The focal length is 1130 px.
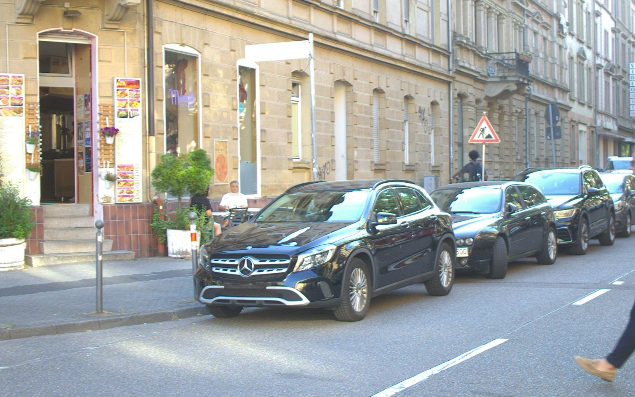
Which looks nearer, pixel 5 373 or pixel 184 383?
pixel 184 383

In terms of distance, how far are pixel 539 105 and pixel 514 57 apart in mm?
4931

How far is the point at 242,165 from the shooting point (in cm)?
2276

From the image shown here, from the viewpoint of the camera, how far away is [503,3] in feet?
145

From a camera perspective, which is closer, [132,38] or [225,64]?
[132,38]

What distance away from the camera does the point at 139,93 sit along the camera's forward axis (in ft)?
63.0

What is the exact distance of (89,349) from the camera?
10.7m

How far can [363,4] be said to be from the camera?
1157 inches

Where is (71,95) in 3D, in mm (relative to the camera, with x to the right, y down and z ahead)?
(-5085, -2061, 23676)

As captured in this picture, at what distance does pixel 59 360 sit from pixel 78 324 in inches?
83.7

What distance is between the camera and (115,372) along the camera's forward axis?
30.1 ft

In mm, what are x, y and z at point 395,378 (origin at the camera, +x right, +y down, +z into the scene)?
(609, 1391, 8611)

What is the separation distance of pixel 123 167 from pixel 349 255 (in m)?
8.26

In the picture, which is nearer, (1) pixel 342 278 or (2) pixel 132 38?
(1) pixel 342 278

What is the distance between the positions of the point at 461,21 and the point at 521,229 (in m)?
22.4

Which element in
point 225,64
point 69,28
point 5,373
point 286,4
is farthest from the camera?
point 286,4

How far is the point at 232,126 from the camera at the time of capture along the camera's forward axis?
22.4 meters

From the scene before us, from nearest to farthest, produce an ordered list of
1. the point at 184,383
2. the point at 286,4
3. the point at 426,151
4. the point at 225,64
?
the point at 184,383, the point at 225,64, the point at 286,4, the point at 426,151

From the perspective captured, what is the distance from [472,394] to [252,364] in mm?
2205

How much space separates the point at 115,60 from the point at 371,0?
12.5m

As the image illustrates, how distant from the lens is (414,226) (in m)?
13.0

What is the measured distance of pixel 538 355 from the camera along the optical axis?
31.3ft

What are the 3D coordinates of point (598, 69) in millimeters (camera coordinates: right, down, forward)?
(17171, -7518, 68655)
